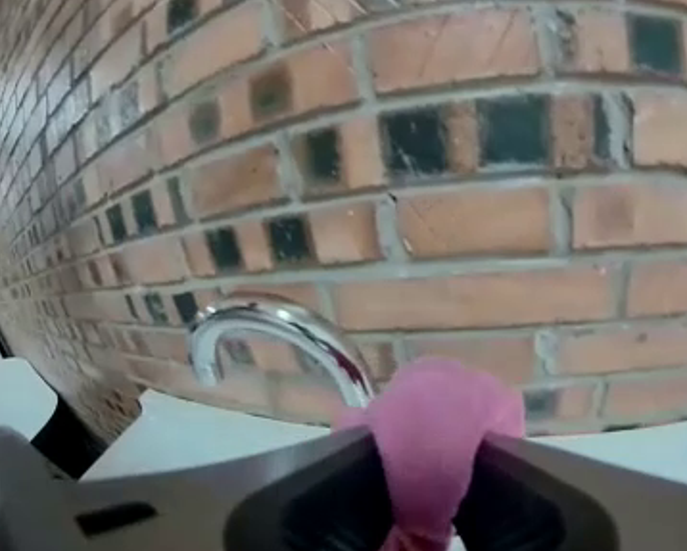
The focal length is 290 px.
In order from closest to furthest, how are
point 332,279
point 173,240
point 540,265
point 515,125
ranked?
point 515,125 → point 540,265 → point 332,279 → point 173,240

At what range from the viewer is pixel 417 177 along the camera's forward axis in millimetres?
192

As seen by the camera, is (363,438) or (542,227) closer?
(363,438)

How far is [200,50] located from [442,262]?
284mm

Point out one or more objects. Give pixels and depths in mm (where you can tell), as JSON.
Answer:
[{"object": "faucet", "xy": [290, 317], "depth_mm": 174}, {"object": "cloth", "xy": [426, 455]}]

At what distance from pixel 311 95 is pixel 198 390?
43.5 centimetres

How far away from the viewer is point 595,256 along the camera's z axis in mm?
155

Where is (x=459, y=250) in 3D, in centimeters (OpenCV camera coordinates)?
(8.4, -1.9, 19.9)

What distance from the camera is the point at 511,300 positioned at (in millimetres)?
195

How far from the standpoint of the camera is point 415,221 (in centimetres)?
20.5

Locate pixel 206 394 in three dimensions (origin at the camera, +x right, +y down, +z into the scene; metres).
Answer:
(-0.216, 0.177, 0.430)

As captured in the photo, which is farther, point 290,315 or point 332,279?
point 332,279

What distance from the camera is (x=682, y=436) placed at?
5.75 inches

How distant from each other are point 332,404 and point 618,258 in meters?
0.319

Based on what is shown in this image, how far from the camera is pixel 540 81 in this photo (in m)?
0.135

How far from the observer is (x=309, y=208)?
9.28 inches

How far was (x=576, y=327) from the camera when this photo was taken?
179 millimetres

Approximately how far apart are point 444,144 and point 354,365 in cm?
15.7
